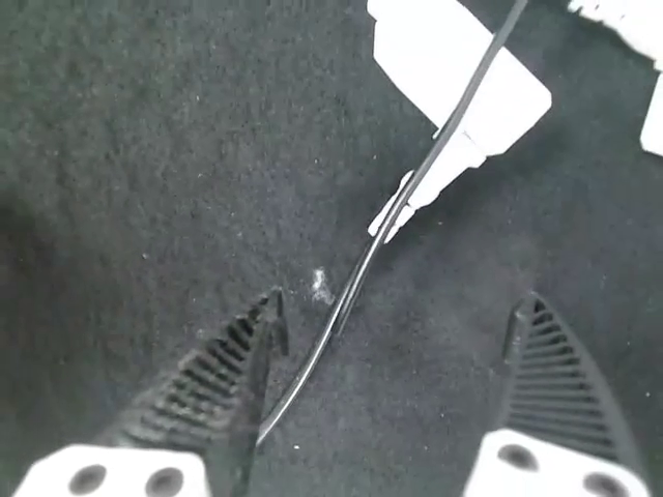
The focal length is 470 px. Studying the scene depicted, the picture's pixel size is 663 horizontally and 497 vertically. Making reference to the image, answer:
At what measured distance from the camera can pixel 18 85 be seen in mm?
153

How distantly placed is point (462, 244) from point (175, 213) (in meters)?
0.10

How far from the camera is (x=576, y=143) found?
15.0 centimetres

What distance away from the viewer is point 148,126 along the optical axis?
0.503ft

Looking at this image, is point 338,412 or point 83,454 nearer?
point 83,454

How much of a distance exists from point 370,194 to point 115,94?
88 mm

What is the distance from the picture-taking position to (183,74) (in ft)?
0.49

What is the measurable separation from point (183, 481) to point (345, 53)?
12.5 cm

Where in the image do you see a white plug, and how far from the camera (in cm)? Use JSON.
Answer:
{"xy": [456, 72], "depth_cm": 14.3}

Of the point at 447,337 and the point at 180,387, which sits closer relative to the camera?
the point at 180,387

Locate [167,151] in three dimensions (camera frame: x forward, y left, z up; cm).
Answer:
(15.4, 5.2, 3.0)

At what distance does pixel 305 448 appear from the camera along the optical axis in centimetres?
16.7

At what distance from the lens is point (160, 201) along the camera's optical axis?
0.514 feet

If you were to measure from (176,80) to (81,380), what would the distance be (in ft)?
0.36

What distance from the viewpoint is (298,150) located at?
0.15 m

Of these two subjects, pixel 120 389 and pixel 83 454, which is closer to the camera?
pixel 83 454

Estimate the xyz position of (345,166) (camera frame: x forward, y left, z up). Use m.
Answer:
(0.153, -0.006, 0.025)

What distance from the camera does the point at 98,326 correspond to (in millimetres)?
163

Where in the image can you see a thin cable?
[426, 168]
